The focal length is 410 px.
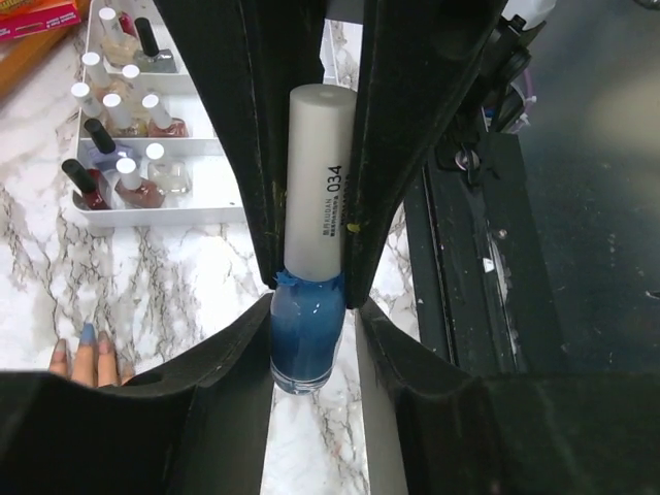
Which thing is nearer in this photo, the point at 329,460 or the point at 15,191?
the point at 329,460

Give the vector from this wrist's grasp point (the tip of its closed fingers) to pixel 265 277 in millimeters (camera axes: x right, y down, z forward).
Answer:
(-12, -12, -37)

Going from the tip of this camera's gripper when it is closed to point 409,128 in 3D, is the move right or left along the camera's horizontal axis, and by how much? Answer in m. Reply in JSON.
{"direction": "right", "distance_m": 0.020}

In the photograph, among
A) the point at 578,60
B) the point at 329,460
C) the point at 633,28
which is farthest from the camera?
the point at 633,28

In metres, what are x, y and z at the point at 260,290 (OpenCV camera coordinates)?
(-0.072, 0.037, 0.401)

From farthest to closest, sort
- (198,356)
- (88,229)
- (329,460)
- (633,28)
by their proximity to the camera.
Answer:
(633,28) > (88,229) > (329,460) > (198,356)

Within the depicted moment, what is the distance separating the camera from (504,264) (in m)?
0.452

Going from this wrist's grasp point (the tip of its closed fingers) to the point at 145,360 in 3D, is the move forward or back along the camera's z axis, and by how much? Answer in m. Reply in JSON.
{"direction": "forward", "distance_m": 0.214}

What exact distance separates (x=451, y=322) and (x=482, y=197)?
15.6cm

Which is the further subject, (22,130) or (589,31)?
(589,31)

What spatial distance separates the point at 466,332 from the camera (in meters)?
0.422

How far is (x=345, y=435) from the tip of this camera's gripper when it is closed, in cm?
26.8

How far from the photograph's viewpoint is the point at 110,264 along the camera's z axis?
38.5 centimetres

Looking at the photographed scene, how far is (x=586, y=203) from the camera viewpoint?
0.498 meters

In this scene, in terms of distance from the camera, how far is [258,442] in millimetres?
113

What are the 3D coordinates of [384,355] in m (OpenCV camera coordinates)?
(0.011, 0.023, 0.089)

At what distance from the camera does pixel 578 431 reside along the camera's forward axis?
3.1cm

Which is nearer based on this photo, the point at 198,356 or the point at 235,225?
the point at 198,356

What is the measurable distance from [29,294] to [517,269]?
49.3cm

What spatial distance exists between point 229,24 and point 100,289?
1.242ft

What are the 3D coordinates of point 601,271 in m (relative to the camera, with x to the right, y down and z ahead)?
(0.316, 0.023, 0.469)

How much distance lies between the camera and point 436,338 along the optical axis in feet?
1.372

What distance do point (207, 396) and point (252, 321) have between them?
0.047 metres

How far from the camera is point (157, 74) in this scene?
1.388ft

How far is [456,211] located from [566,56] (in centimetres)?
32.8

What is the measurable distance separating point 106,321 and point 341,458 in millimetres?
249

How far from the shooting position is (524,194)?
487 millimetres
